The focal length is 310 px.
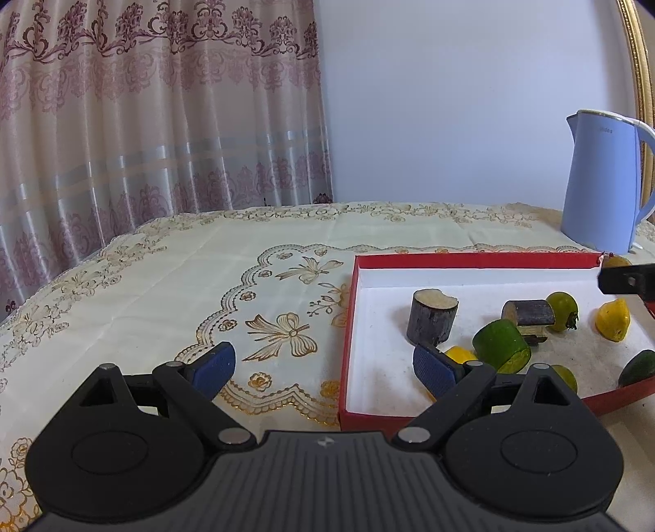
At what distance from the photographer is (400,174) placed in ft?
3.791

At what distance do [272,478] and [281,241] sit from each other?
410mm

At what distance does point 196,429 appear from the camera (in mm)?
63

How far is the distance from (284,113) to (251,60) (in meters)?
0.264

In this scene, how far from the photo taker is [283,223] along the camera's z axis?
1.697ft

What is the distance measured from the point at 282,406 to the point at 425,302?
12.1 cm

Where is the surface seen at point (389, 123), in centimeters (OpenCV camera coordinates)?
(25.3, -58.1, 108.5)

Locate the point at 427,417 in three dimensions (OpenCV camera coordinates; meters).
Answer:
(0.024, 0.035, 0.065)

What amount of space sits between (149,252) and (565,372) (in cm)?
55.5

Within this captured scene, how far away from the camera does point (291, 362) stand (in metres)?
0.217

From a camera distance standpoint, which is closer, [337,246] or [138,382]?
[138,382]

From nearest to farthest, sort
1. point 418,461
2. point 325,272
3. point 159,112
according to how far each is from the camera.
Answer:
1. point 418,461
2. point 325,272
3. point 159,112

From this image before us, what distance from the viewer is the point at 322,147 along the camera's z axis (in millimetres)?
1262

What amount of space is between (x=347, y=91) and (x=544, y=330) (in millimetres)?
1211

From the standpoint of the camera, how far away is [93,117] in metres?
0.545

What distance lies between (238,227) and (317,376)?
38.2 centimetres

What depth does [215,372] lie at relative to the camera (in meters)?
0.112

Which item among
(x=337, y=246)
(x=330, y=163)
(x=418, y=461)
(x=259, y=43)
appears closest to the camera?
(x=418, y=461)

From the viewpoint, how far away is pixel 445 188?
1.085m

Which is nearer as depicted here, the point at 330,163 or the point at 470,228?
the point at 470,228

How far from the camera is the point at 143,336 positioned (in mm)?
252

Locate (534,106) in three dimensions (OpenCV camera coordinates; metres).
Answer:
(0.717, -0.568, 0.753)

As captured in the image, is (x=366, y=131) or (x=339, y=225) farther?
(x=366, y=131)
